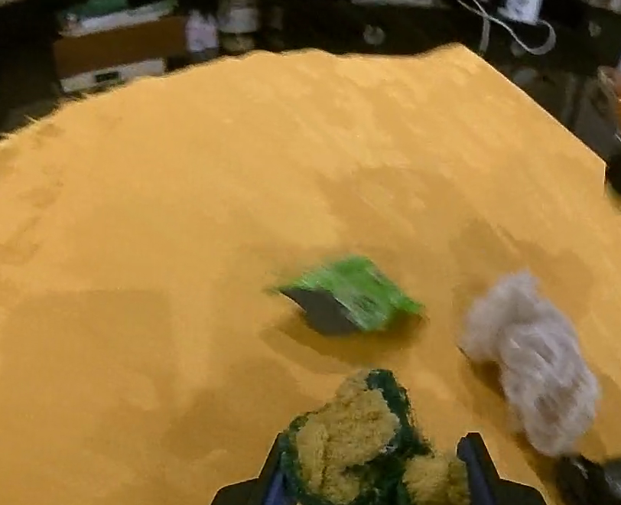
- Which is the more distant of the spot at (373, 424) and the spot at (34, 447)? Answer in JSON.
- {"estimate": "spot at (34, 447)"}
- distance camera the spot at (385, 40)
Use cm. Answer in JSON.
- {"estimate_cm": 119.9}
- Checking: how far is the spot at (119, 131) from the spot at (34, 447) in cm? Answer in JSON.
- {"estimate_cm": 28.1}
